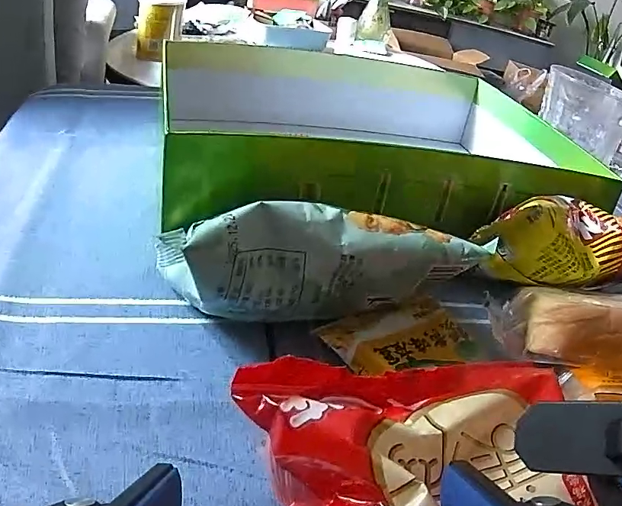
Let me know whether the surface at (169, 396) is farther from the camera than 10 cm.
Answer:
yes
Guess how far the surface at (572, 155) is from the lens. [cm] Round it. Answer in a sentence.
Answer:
The z-distance from the camera to the surface at (572, 155) is 36 cm.
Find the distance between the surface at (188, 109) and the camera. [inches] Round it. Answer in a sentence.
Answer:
The surface at (188, 109) is at a depth of 17 in.
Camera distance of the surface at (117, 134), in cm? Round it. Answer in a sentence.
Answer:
Measured from the camera, the surface at (117, 134) is 40 cm away.
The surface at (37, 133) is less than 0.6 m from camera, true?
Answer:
yes
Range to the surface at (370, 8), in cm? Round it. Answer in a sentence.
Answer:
The camera sees the surface at (370, 8) at a depth of 130 cm.
